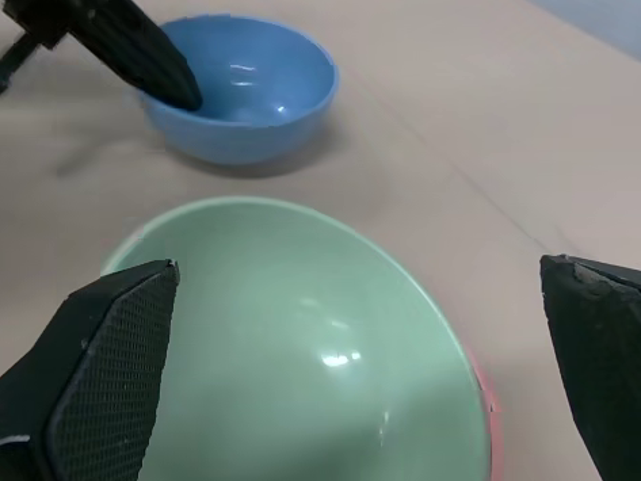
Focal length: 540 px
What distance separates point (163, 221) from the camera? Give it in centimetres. approx. 18.2 centimetres
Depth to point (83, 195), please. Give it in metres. approx. 0.287 metres
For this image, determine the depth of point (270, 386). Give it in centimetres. approx. 22.7 centimetres
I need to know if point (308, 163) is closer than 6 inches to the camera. no
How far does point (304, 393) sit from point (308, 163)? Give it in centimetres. approx. 17.0 centimetres
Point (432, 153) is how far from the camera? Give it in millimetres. approx. 400 millimetres
